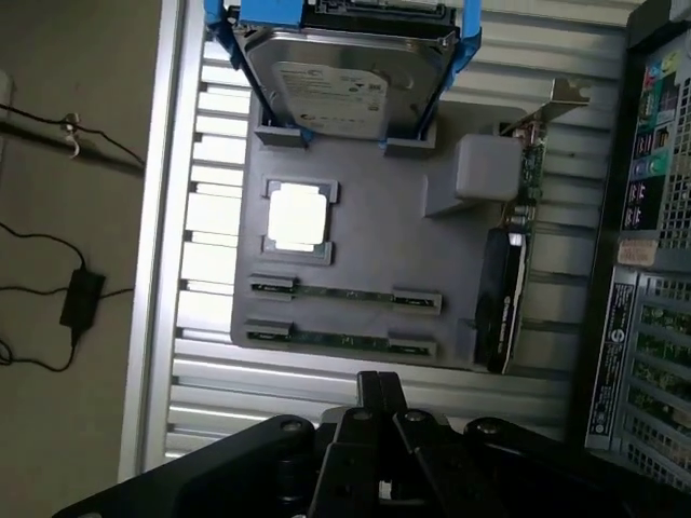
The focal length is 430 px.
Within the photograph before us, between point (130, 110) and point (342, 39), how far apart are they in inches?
50.10

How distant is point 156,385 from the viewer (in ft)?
1.15

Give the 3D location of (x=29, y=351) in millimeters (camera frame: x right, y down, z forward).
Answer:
(-931, 258, 1242)

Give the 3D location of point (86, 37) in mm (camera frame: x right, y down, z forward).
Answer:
(-761, -671, 1241)

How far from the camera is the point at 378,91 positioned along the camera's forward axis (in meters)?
0.23

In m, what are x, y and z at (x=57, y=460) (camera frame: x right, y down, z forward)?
(-0.862, 0.591, 1.263)

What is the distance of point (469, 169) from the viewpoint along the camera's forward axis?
0.19 metres

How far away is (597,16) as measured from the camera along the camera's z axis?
1.088 ft

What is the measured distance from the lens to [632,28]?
1.025 ft

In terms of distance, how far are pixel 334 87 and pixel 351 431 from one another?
0.19m

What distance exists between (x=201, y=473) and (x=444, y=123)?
0.997 ft

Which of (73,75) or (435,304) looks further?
(73,75)

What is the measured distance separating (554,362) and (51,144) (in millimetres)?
578

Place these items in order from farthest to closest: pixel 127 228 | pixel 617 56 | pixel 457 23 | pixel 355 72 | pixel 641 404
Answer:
pixel 127 228
pixel 617 56
pixel 641 404
pixel 355 72
pixel 457 23

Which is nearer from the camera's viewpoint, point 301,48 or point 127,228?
point 301,48

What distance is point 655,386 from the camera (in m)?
0.28

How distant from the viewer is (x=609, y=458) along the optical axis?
324mm

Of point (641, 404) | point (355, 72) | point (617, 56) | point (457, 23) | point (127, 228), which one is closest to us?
point (457, 23)

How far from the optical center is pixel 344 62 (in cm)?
20.1

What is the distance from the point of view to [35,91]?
1251 mm

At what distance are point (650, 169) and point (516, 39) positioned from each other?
14.2 centimetres

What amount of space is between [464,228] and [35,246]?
4.391 ft
